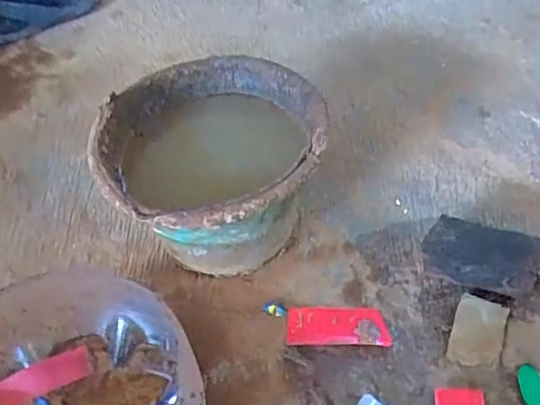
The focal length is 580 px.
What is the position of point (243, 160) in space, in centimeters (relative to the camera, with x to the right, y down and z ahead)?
(-3.4, -5.3, 74.6)

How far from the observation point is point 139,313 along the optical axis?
59.7cm

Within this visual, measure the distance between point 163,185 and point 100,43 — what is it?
539mm

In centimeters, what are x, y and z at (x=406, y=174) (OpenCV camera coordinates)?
(18.0, -3.7, 76.2)

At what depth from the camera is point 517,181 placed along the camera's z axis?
75.5cm

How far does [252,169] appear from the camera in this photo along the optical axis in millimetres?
733

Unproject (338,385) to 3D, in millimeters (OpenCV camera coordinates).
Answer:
(70, 186, 586)

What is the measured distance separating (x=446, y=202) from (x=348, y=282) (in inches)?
7.26

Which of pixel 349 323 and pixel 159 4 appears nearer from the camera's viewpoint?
pixel 349 323

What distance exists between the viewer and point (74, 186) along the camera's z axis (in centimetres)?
82.4

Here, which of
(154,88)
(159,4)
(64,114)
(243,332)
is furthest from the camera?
(159,4)

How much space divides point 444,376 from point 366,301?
11.6cm

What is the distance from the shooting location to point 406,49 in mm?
992

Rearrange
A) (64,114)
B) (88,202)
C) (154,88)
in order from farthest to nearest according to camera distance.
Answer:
(64,114)
(88,202)
(154,88)

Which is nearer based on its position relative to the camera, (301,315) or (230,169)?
(301,315)

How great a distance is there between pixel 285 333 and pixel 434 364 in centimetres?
15.9

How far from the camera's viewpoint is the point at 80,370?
1.977 ft

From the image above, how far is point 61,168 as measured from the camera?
858mm

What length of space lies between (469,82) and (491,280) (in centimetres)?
38.0

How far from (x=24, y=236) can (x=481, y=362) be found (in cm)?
57.8

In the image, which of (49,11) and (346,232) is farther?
(49,11)

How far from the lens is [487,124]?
2.703ft

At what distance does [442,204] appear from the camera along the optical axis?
2.432ft
